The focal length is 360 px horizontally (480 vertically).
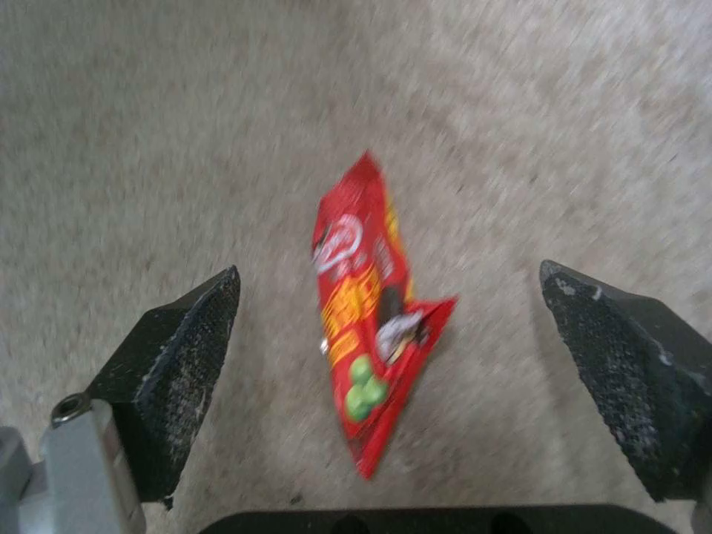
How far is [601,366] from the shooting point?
9.4 cm

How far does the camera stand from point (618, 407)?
0.291 feet

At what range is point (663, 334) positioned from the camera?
79mm

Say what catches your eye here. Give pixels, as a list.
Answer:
- red snack wrapper (367, 311)

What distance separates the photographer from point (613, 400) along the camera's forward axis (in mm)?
90

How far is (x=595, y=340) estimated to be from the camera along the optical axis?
9.6cm

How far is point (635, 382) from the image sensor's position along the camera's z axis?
3.27 inches

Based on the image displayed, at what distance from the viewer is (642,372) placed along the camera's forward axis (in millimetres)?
81
